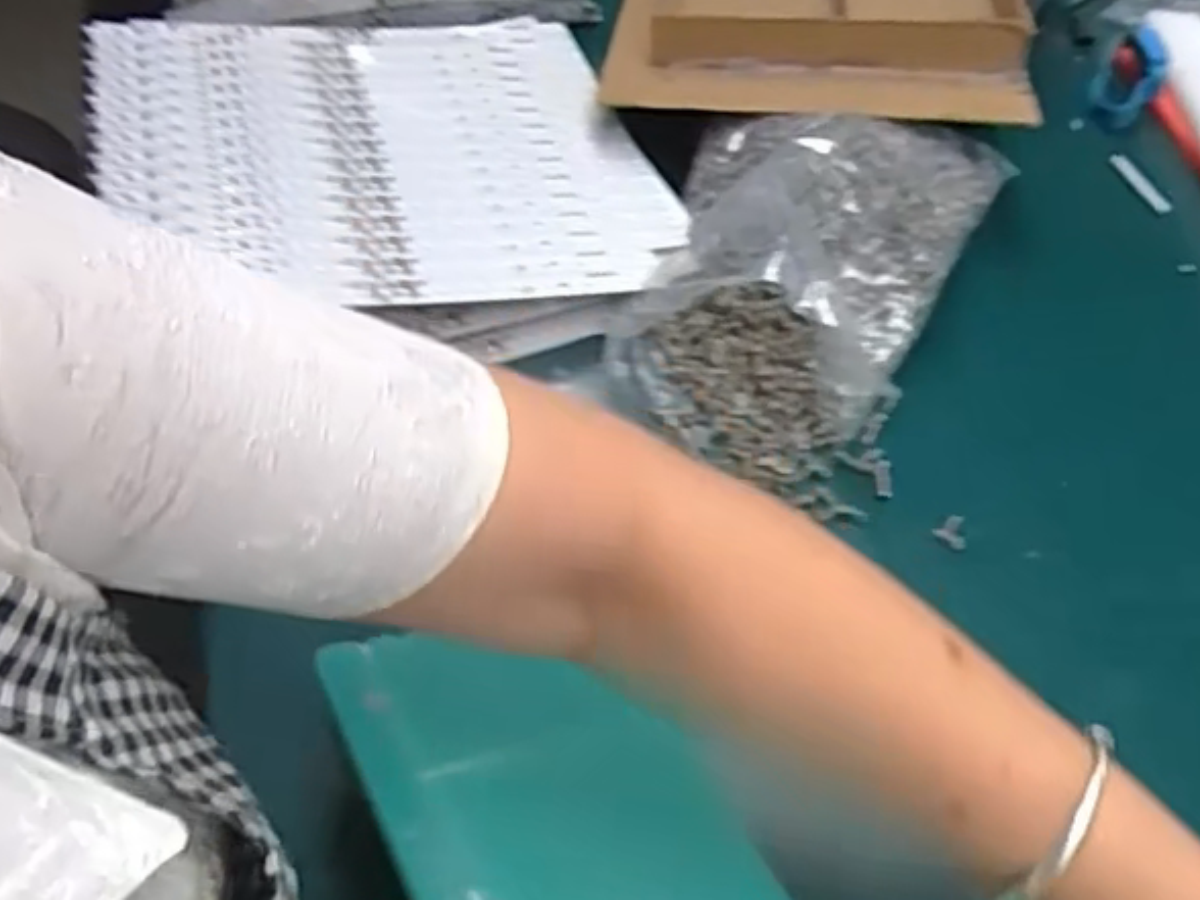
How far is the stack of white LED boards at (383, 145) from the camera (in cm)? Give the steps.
Endpoints: (94, 182), (665, 182)
Physical span ≈ 33.1 cm
Span in the image = 665 - 94 = 571 px
Focal length ≈ 1140 px
Depth = focal length * physical span / span in the image = 1140 * 33.1 / 571 = 66.1 cm
